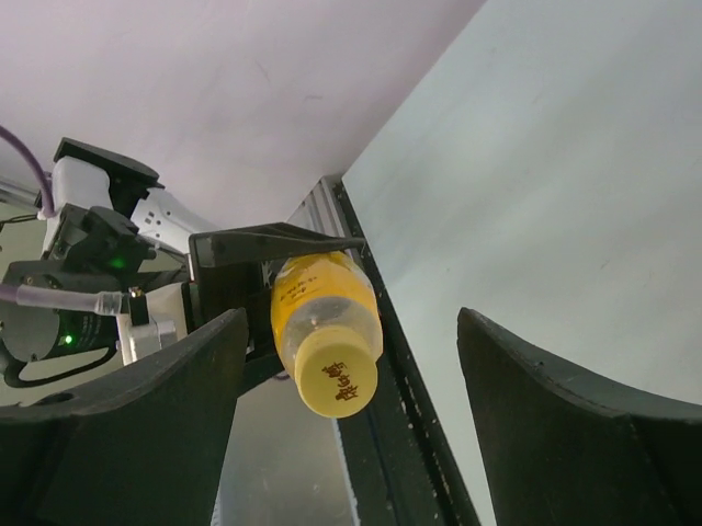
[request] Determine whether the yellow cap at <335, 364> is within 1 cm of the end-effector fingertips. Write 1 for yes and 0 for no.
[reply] 0
